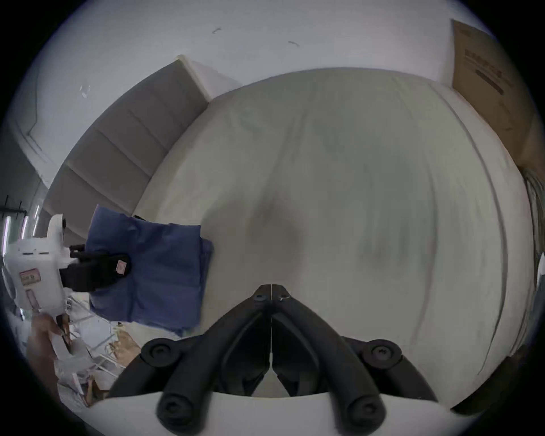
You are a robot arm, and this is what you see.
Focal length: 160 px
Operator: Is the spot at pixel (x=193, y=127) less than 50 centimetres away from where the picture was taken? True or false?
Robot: False.
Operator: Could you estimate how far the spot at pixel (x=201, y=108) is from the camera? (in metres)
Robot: 0.718 metres or so.
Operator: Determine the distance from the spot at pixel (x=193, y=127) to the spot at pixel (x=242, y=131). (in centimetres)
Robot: They're about 39.2 centimetres apart.
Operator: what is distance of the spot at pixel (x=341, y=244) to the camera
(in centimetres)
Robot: I'd estimate 19.5 centimetres.
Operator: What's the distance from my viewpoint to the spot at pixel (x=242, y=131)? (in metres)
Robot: Its depth is about 0.406 metres.
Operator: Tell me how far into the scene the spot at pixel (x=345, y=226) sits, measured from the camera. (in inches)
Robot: About 8.0 inches from the camera.
